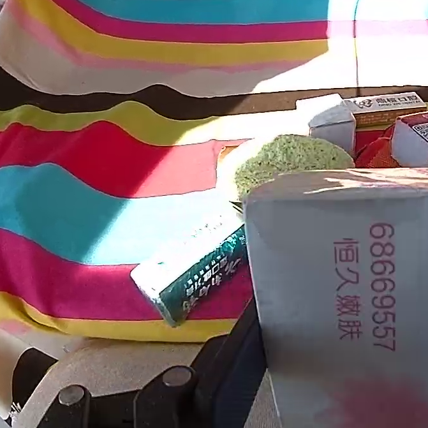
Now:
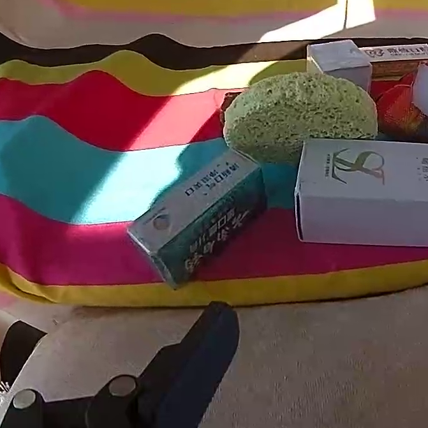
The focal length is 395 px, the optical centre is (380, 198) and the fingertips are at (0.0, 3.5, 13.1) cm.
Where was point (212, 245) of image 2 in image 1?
[207, 288]
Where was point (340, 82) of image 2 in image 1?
[317, 142]
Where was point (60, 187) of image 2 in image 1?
[71, 230]
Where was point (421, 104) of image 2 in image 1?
[399, 157]
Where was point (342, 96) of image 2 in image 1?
[318, 155]
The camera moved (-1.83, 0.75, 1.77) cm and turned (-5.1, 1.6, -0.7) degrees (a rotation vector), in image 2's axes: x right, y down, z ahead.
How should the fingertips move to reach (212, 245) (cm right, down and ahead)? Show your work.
In image 1: (207, 288)
Lens distortion: too large to triangulate
Depth by eye ≈ 17.4 cm
Right of the camera ≈ -8.0 cm
Down from the camera ≈ 2.2 cm
From the fingertips = (right, down, depth) − fingertips = (-8.0, 2.2, 17.4) − (0.0, 3.5, 13.1) = (-8.0, -1.3, 4.3) cm
Would the fingertips close on that exact spot? no
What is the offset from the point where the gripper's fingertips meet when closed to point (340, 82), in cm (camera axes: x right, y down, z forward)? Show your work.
In image 1: (317, 142)
Lens distortion: small
Without the rotation = (317, 142) rotated by (5.1, -1.6, 0.7) degrees = (305, 104)
Disparity in x = 305 − 340 = -35 px
Pixels from centre = 305 − 380 = -75 px
Depth = (focal length × move right − pixels from centre × move ahead) / disparity = (395 × (-1.83) − (-75) × 1.77) / (-35) = (-722.85 − (-132.75)) / (-35) = -590.1 / (-35) = 16.9 cm
Right of the camera ≈ -1.8 cm
Down from the camera ≈ -5.1 cm
From the fingertips = (right, down, depth) − fingertips = (-1.8, -5.1, 16.9) − (0.0, 3.5, 13.1) = (-1.8, -8.6, 3.8) cm
Would the fingertips close on that exact spot? no
